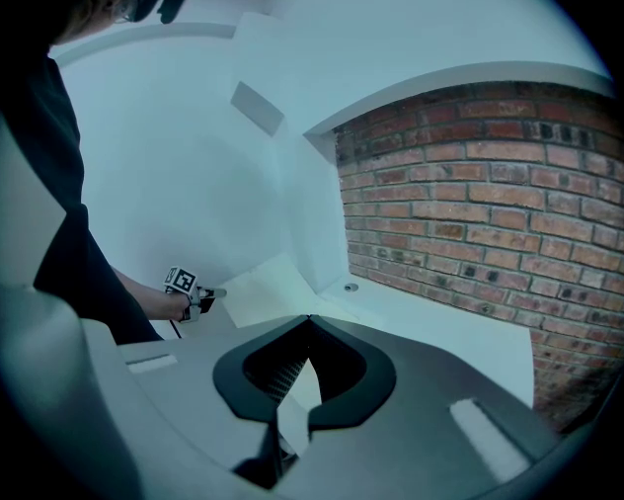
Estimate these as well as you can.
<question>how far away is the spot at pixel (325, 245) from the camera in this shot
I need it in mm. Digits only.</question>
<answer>670</answer>
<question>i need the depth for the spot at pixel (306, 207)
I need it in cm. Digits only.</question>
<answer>57.6</answer>
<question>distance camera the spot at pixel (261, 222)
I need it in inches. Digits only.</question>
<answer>24.7</answer>
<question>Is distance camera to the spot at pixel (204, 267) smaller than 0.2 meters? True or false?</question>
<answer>False</answer>
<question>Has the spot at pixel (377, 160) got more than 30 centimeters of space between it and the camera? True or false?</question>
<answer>True</answer>
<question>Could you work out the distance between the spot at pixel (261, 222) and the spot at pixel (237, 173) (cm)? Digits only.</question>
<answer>22.9</answer>
